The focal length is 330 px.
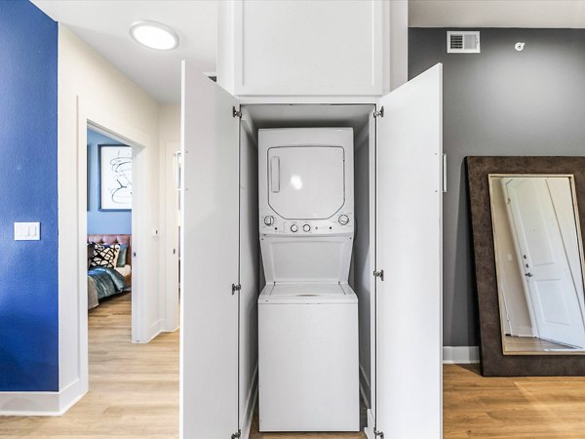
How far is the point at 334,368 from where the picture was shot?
186 centimetres

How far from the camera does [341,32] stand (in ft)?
5.28

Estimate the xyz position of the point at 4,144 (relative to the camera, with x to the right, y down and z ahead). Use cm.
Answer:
(-190, -49, 216)

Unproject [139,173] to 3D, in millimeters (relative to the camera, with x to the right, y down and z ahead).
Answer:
(-1576, -478, 3371)

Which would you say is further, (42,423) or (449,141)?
(449,141)

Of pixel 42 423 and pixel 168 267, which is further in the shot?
pixel 168 267

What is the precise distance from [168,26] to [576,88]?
127 inches

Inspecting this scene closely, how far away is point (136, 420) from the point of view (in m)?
2.06

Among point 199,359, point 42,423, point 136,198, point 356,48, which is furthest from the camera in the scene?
point 136,198

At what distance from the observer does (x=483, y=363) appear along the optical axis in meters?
2.49

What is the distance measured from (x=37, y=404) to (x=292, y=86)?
2.56 m

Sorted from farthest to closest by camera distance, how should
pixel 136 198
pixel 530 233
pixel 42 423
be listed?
pixel 136 198 > pixel 530 233 > pixel 42 423

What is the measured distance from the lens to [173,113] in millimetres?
3732

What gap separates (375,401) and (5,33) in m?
3.25

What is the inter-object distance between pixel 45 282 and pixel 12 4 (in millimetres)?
1850

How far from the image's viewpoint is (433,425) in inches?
49.5

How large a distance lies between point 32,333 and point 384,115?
2.56 metres

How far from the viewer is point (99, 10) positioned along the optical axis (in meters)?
2.06

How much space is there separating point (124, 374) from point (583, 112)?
14.3ft

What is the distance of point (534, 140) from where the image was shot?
269 centimetres

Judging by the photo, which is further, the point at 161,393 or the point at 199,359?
the point at 161,393

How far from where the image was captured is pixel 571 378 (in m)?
2.45

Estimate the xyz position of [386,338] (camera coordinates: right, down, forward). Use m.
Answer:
(0.46, 0.58, 1.61)
